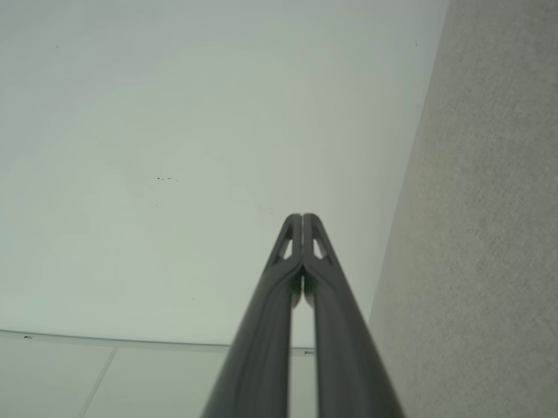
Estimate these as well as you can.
Q: distance camera the spot at pixel (0, 369)
A: 0.862 metres
Q: Depth estimate for the spot at pixel (440, 224), please.
A: 0.251 metres
Q: Estimate the camera's range to the spot at pixel (190, 375).
A: 0.874 metres
Q: Estimate, in the real 3D scene, the distance from the spot at pixel (0, 369) to the spot at pixel (440, 191).
A: 1.263 metres
Q: Using depth, how far is the spot at pixel (543, 144) from the spot at pixel (451, 215)?
A: 0.101 metres
Q: Let me know whether the spot at pixel (543, 144) is farther from the camera than 0.2 metres. (yes/no)
A: No
Q: What's the distance to the spot at pixel (451, 215) from the camera position?
A: 0.229 metres
Q: Any idea how far the spot at pixel (440, 224) is from the spot at pixel (190, 375)?
A: 0.895 metres
